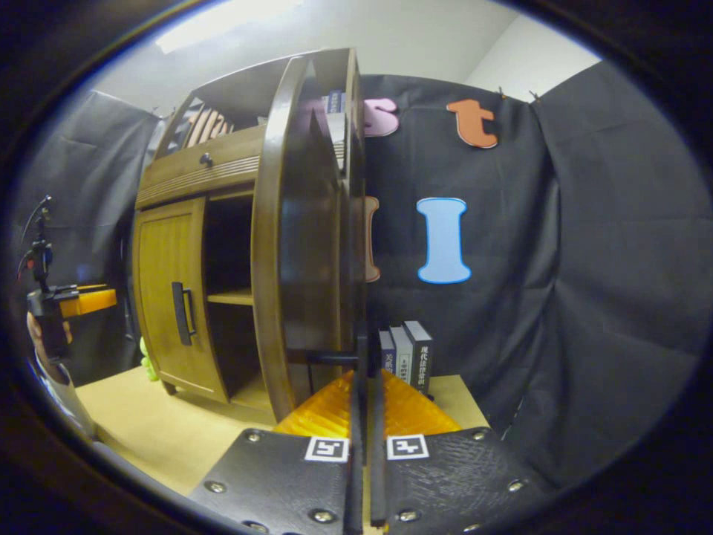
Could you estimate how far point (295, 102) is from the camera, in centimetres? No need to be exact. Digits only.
9
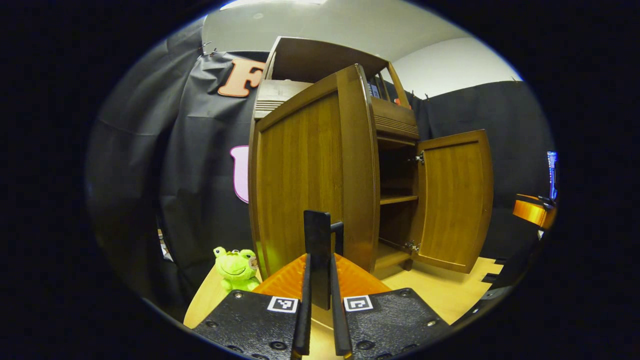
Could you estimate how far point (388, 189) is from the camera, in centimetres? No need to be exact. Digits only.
68
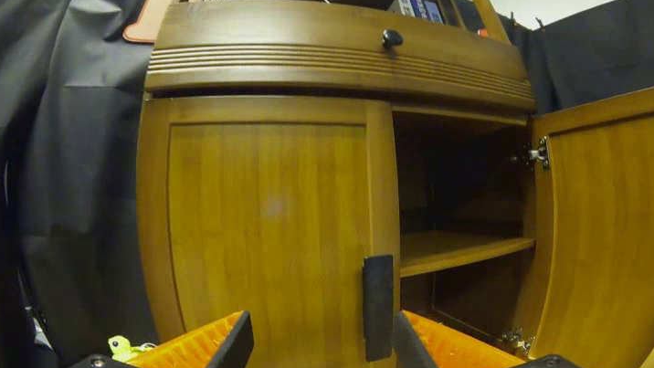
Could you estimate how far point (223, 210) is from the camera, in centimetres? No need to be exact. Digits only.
27
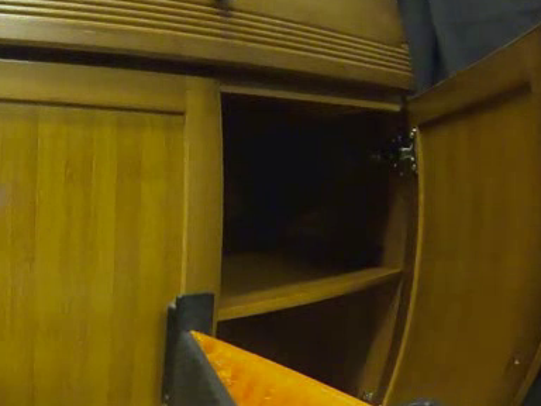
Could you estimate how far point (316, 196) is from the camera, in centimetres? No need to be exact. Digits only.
68
